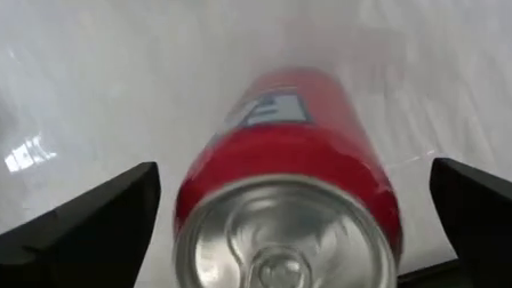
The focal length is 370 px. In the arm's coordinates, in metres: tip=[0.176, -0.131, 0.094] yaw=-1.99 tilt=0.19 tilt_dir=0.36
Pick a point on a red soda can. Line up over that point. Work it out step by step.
Red soda can: pixel (289, 233)
Spot straight below the gripper: (296, 183)
Offset right in the picture: about 0.000 m
Offset up in the picture: about -0.001 m
Picture right, in the arm's axes = (cos(yaw), sin(yaw)) = (cos(-1.99), sin(-1.99)) = (-0.407, -0.913)
Picture up, in the arm's axes = (-sin(yaw), cos(yaw)) = (0.913, -0.407)
Move = offset right * picture right + offset up * picture up = 0.000 * (-0.407, -0.913) + (-0.001) * (0.913, -0.407) = (-0.001, 0.000) m
Goal = tip + move = (0.176, -0.131) + (-0.001, 0.000) = (0.175, -0.131) m
Length of the move = sqrt((-0.001)^2 + 0.000^2) = 0.001 m
Lined up already (within 0.02 m)? 0.001 < 0.02, so yes
